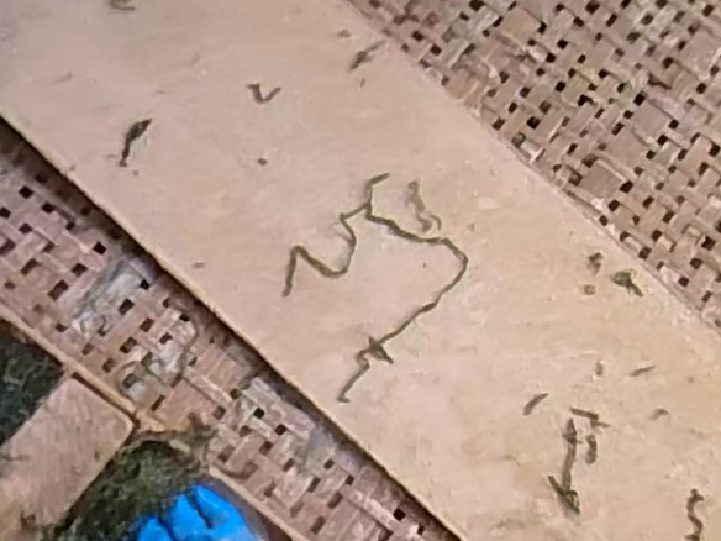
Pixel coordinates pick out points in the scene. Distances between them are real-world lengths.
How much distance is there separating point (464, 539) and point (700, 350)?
216 mm

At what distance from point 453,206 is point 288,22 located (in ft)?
0.604

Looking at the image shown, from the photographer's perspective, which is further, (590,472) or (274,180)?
(274,180)

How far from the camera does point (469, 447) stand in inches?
19.59

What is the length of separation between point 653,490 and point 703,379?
3.46 inches

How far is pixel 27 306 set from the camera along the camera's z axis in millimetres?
526

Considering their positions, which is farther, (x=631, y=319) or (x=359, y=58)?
(x=359, y=58)

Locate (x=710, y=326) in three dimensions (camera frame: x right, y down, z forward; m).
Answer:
(0.252, 0.041, 0.530)

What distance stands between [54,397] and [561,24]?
0.460 metres

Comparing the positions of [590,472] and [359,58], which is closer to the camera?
[590,472]

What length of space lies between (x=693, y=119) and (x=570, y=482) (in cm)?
30.5

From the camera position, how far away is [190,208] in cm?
54.0

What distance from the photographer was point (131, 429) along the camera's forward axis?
47.5 cm

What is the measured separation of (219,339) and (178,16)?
0.787ft

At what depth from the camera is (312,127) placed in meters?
0.565

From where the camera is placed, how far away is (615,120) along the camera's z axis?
59.9cm

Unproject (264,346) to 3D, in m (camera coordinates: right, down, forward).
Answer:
(-0.063, 0.053, 0.513)

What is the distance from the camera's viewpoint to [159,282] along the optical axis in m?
0.534

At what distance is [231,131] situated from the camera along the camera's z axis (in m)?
0.561

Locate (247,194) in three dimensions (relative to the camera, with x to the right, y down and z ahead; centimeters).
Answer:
(-7.7, -5.0, 54.8)

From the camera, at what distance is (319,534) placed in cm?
48.2
